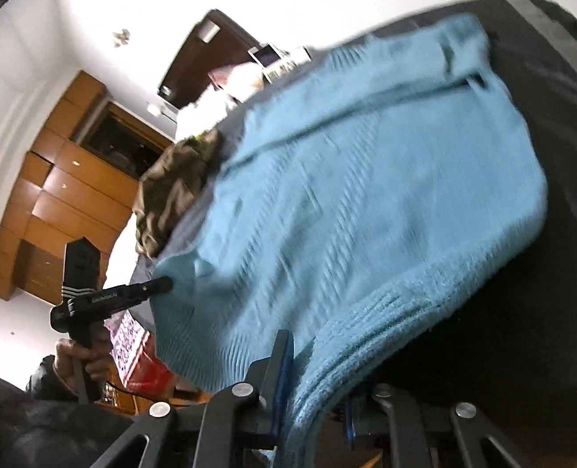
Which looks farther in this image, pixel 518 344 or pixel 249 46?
pixel 249 46

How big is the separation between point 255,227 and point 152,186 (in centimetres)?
38.7

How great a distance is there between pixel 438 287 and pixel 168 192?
607 mm

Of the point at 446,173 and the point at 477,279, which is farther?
the point at 446,173

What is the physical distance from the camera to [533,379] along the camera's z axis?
0.263 ft

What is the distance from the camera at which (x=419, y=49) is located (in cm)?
26.1

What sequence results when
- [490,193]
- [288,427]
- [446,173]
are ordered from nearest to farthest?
[288,427] < [490,193] < [446,173]

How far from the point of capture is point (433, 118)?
20.4 centimetres

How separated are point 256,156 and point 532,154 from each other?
0.370 meters

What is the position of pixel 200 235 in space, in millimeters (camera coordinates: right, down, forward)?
(-142, 1, 427)

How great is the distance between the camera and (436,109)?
206 mm

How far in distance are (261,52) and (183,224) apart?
39.21 inches

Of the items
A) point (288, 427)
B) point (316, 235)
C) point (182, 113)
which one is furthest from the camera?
point (182, 113)

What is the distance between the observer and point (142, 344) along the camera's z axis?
98.4cm

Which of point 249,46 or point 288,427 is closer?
point 288,427

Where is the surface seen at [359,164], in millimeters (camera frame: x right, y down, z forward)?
(63, -65, 241)

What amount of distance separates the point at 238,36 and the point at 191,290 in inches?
56.32

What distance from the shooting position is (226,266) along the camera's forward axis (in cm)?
30.5

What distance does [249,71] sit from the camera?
1.236 meters

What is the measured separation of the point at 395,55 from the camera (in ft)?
0.965

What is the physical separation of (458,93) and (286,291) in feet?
0.793

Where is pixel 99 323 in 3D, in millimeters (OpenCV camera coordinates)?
(-247, 104, 277)

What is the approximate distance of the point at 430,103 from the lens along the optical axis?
215 millimetres
